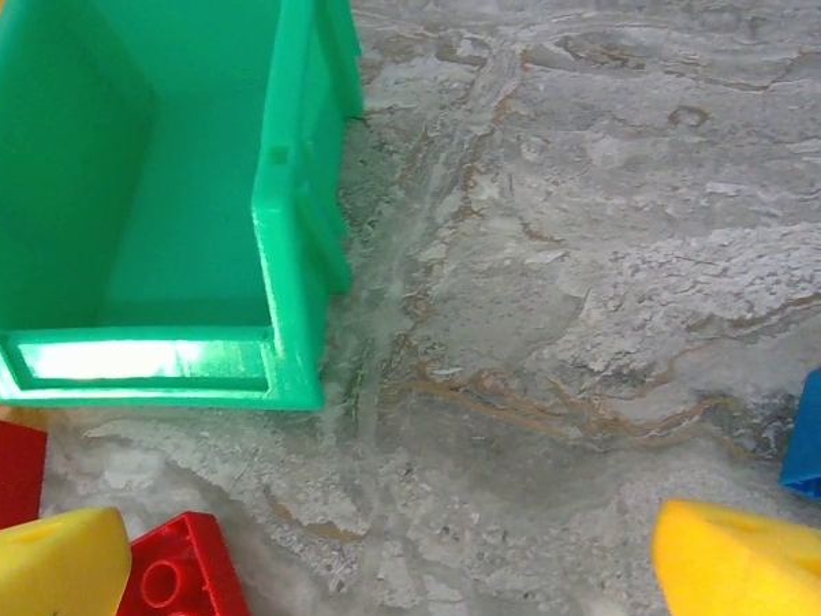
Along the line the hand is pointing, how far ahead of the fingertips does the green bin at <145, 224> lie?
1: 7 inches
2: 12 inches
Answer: 1
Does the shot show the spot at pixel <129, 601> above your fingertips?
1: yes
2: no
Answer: 2
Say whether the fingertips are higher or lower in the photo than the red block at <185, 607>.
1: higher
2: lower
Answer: 1
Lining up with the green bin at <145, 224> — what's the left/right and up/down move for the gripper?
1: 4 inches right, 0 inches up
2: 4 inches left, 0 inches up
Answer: 2
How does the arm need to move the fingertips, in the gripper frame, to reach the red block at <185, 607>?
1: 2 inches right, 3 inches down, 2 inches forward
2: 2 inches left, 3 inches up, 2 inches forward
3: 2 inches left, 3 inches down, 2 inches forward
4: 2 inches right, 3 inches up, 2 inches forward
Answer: 3
